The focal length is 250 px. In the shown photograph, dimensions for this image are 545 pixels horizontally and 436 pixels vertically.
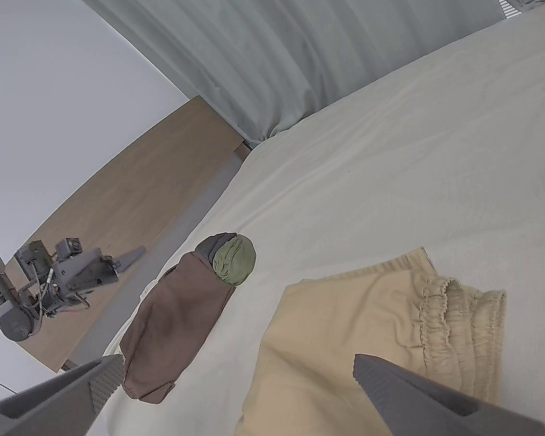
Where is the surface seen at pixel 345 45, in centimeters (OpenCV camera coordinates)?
(33.7, -74.6, 96.2)

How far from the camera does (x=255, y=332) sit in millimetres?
380

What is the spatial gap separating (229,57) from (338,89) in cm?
57.9

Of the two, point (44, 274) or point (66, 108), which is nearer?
point (44, 274)

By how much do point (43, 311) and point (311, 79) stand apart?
4.261 feet

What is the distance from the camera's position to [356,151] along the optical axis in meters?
0.606

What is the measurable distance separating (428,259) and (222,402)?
1.091 ft

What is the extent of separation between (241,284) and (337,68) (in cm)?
104.5

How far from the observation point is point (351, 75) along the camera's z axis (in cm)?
104.7

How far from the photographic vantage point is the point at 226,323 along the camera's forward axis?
0.444 meters

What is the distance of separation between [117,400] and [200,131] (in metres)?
1.269

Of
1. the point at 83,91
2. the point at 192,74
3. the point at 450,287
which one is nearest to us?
the point at 450,287

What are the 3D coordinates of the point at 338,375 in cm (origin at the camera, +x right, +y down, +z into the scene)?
(7.5, 16.4, 23.3)

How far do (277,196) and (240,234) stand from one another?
0.512 feet

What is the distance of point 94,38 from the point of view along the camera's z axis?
3.407 ft

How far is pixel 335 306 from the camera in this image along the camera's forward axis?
11.06 inches

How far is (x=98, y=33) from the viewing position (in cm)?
105.7

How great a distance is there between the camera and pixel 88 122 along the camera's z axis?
0.950 meters

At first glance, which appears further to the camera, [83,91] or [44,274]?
[83,91]

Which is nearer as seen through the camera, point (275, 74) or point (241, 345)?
point (241, 345)

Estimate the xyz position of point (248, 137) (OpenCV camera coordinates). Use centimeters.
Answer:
(-13.7, -48.8, 146.6)

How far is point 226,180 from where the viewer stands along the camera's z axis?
136.7cm

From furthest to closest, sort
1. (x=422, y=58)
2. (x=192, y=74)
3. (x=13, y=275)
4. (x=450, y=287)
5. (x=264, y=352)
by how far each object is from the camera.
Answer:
(x=192, y=74) → (x=422, y=58) → (x=13, y=275) → (x=264, y=352) → (x=450, y=287)
